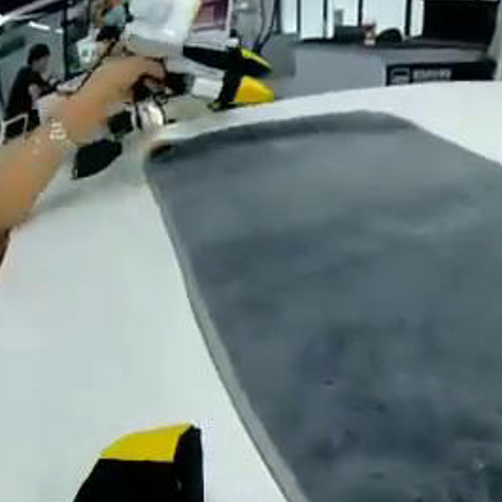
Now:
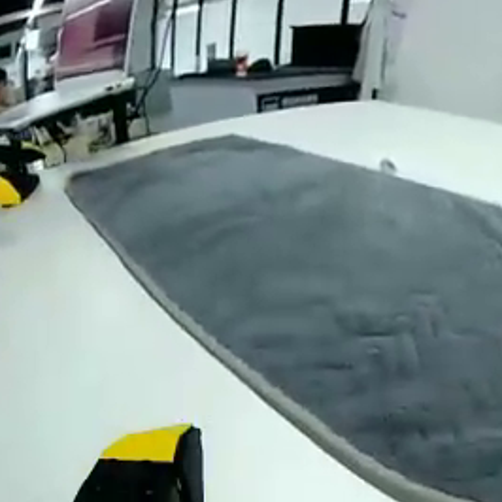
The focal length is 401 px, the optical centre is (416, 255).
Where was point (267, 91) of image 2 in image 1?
[397, 62]
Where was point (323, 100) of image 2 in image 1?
[458, 77]
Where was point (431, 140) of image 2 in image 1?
out of view
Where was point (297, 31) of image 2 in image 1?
[428, 3]
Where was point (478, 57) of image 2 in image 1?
out of view
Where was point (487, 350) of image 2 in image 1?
out of view
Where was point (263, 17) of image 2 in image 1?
out of view
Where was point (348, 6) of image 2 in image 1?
out of view
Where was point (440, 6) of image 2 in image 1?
out of view
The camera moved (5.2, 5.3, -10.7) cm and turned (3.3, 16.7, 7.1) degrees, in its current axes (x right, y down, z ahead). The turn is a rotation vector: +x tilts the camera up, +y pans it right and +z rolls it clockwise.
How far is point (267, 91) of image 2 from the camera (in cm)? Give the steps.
Same point in image 1: (397, 62)
Lens distortion: too large to triangulate
Depth by eye: about 216.9 cm
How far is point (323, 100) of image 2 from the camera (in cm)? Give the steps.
Same point in image 1: (458, 77)
Lens distortion: too large to triangulate
Depth by eye: about 257.1 cm
